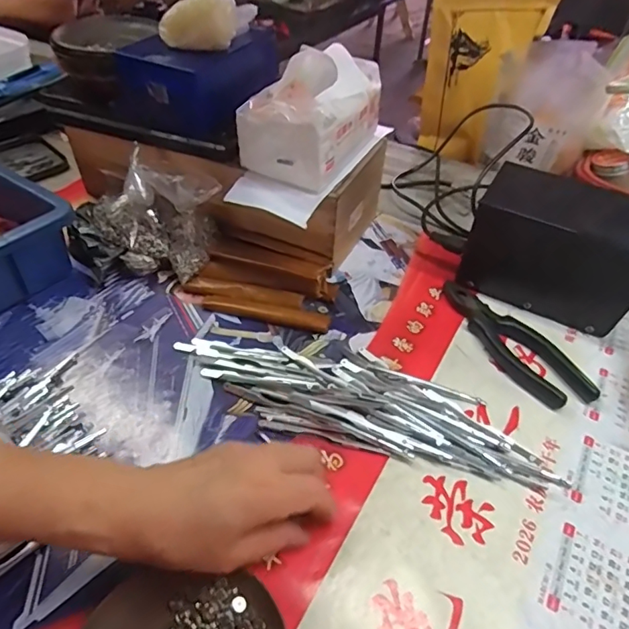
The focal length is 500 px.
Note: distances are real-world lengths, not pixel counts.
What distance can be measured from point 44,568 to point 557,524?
1.131 feet

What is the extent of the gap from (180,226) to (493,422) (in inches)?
13.97

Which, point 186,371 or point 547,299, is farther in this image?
point 547,299

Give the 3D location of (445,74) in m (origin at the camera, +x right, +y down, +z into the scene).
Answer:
(0.174, -0.320, 0.663)

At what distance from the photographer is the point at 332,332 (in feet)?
1.555

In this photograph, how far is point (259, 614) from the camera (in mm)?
292

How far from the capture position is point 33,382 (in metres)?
0.405

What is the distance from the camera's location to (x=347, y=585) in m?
0.318

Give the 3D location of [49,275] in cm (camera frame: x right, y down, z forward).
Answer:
(-26.2, -3.9, 49.4)

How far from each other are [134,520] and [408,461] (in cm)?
20.3

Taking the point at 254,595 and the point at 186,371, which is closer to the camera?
the point at 254,595

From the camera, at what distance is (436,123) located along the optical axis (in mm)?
717

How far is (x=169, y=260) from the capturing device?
0.519 meters

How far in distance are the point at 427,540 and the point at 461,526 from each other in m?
0.027

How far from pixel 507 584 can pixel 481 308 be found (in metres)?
0.248

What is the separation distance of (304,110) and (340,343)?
20.9 centimetres

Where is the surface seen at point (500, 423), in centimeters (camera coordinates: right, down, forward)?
(15.3, 9.0, 41.0)

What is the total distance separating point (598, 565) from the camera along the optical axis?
0.335 metres

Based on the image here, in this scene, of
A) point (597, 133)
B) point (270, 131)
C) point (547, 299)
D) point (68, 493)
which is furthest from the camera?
point (597, 133)

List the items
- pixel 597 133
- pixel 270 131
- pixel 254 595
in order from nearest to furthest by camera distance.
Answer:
1. pixel 254 595
2. pixel 270 131
3. pixel 597 133

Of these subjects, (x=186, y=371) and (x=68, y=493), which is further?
(x=186, y=371)

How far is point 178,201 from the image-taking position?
0.488 m

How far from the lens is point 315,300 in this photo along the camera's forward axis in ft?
1.639
